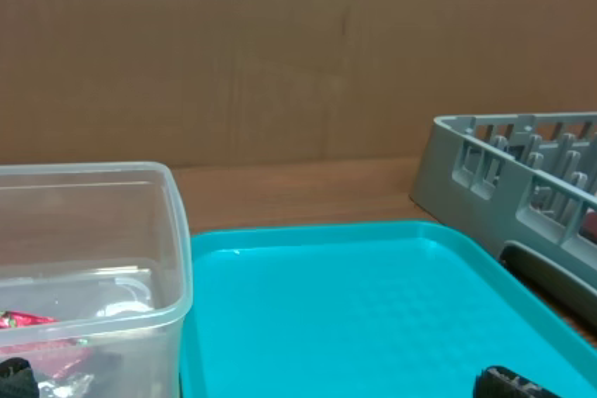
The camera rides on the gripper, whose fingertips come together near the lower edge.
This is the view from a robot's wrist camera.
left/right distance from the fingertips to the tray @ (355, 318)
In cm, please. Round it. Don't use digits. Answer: Right by eight centimetres
